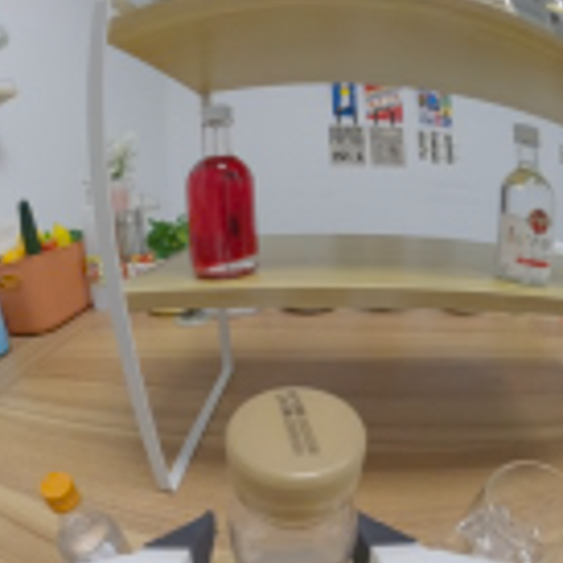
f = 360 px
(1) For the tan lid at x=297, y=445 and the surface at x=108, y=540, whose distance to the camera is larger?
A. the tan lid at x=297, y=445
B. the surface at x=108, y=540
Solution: B.
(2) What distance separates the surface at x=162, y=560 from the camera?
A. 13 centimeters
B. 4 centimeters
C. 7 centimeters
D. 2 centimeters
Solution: C.
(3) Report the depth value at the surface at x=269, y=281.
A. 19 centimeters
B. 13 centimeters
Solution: A.
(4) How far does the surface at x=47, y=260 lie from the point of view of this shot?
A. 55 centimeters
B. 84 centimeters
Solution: A.
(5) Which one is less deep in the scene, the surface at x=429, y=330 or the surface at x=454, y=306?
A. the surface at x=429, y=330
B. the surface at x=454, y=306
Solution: B.
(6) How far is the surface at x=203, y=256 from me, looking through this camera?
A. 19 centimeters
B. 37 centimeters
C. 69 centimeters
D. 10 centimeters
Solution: A.
